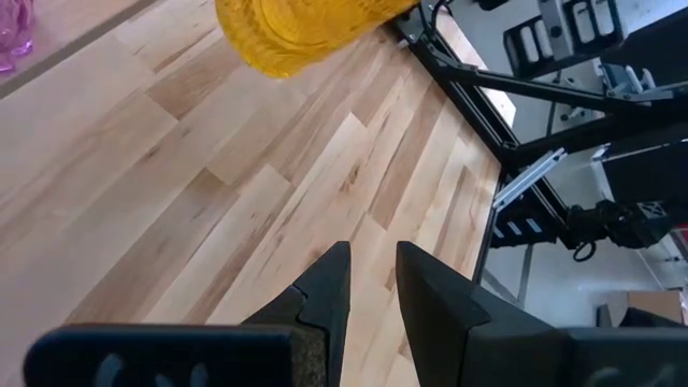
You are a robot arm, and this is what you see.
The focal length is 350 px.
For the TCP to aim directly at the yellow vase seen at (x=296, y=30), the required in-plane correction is 0.036 meters left and 0.074 meters up.
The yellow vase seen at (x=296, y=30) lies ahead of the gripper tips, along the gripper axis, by 0.095 meters.
